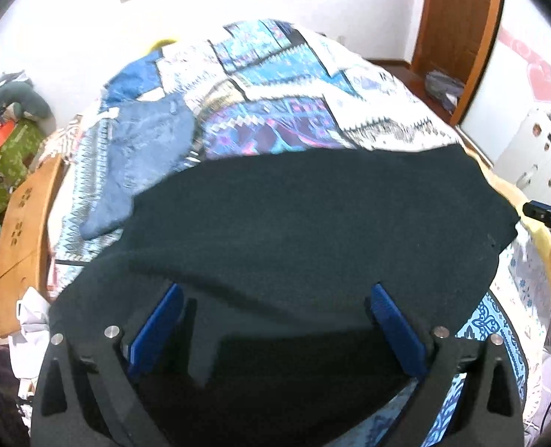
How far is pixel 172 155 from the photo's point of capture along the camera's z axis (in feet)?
1.023

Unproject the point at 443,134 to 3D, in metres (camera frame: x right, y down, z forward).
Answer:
(0.314, -0.164, 0.317)

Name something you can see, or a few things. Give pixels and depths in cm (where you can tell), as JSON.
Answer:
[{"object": "patterned bed cover", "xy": [283, 91], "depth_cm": 30.6}, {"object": "black pants", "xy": [313, 217], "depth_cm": 16.2}, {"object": "wooden board", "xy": [23, 217]}]

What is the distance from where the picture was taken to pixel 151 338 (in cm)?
7.1

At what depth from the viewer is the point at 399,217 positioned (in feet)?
0.532

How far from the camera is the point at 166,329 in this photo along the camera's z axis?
8.6 centimetres

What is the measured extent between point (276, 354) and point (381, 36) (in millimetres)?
2300

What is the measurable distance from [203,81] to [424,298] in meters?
0.614

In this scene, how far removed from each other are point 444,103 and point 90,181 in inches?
79.17

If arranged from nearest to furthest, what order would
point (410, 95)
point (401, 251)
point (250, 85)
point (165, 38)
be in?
point (401, 251) < point (250, 85) < point (410, 95) < point (165, 38)

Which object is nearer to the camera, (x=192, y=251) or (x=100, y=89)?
(x=192, y=251)

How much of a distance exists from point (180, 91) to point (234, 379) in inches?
22.99

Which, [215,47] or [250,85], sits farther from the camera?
[215,47]

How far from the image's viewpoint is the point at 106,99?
439mm

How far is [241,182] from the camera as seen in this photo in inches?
7.27

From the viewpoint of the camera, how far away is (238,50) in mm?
483

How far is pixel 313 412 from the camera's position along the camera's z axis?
3.32 inches

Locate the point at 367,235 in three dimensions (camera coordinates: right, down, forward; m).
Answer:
(0.065, 0.009, 0.152)
